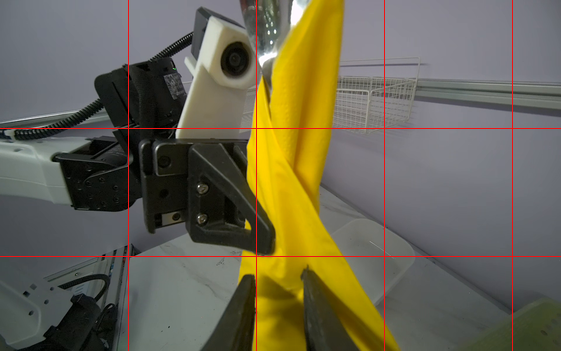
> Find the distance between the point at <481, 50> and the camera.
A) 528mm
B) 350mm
B)
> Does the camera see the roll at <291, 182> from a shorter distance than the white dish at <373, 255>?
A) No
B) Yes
B)
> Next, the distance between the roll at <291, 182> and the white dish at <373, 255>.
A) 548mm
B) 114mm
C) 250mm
A)
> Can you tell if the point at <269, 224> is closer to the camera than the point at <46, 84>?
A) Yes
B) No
A)
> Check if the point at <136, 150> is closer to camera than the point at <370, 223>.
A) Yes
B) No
A)
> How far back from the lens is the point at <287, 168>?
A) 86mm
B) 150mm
A)
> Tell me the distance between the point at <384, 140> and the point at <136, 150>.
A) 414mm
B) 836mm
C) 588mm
C)
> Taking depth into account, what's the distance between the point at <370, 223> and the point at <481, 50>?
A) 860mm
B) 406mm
B)
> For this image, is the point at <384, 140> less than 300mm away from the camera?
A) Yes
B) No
B)
